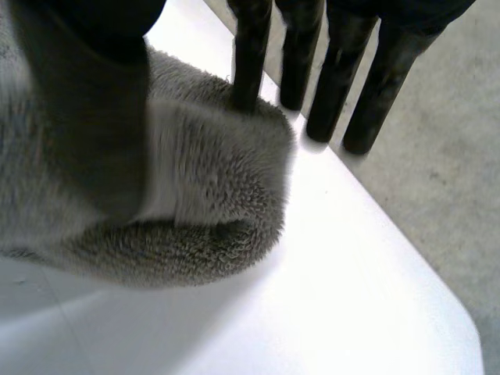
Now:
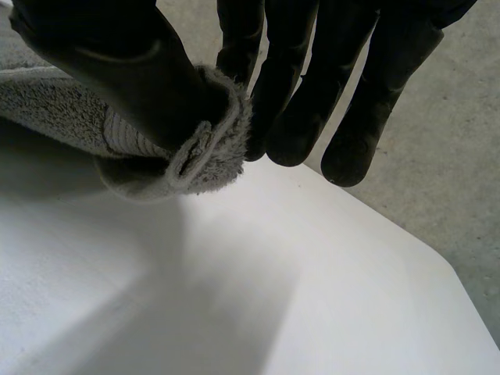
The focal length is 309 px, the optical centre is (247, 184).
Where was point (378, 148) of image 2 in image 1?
[437, 175]
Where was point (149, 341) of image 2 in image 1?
[35, 333]
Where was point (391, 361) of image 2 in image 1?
out of view
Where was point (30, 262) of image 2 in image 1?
out of view
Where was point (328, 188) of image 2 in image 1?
[362, 202]
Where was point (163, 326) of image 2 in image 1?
[63, 319]
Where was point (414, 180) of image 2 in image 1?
[468, 223]
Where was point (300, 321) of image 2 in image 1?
[242, 356]
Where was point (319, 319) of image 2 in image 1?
[269, 360]
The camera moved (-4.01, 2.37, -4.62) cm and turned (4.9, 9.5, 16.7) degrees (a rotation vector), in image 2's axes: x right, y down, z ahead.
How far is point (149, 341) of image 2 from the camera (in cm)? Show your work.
Same point in image 1: (35, 333)
Lens distortion: small
With the camera's turn undone = (35, 333) rotated by (-4.9, -9.5, -16.7) degrees = (4, 465)
Disparity in x = 4 - 149 = -145 px
Pixels from centre = 4 - 247 = -243 px
Depth = (focal length * move right - pixels from centre * move ahead) / disparity = (309 * (-4.01) - (-243) * (-4.62)) / (-145) = (-1239.09 - 1122.66) / (-145) = -2361.75 / (-145) = 16.3 cm
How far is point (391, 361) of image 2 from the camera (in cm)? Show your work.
Same point in image 1: out of view, so can't triangulate
Depth by eye ≈ 24.7 cm
